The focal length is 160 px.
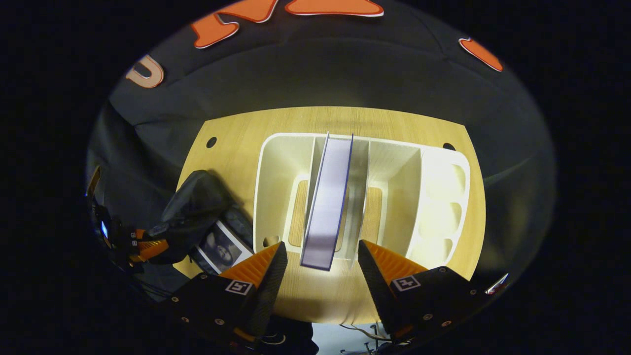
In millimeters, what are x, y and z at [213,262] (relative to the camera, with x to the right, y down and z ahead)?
(-298, 264, 327)

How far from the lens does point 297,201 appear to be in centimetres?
37.8

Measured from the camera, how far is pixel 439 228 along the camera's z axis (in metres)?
0.178

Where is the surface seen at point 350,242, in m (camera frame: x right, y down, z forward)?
(0.075, 0.152, 0.319)

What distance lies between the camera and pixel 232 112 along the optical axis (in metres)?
0.504

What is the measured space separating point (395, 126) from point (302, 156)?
1.040 ft

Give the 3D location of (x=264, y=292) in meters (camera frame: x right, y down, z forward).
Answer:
(-0.031, 0.076, 0.069)

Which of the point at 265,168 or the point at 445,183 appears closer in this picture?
the point at 445,183

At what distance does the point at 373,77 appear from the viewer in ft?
0.862

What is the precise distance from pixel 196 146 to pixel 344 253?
728 mm

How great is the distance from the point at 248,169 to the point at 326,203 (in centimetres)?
36.2

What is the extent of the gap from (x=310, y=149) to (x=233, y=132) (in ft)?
1.358

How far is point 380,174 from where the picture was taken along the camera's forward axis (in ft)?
1.054

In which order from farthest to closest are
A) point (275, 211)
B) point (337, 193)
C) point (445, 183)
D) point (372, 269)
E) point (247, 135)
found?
1. point (247, 135)
2. point (275, 211)
3. point (445, 183)
4. point (337, 193)
5. point (372, 269)

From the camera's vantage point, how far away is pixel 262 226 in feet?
0.888

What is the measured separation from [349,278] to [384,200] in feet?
0.743

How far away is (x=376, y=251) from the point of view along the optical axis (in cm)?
11.3

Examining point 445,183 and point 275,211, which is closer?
point 445,183

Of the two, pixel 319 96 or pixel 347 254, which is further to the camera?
pixel 319 96

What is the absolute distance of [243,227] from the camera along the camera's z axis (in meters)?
0.356

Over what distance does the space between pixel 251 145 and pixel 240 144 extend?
51 mm

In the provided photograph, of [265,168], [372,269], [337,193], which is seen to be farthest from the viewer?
[265,168]

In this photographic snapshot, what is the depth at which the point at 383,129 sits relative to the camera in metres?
0.413
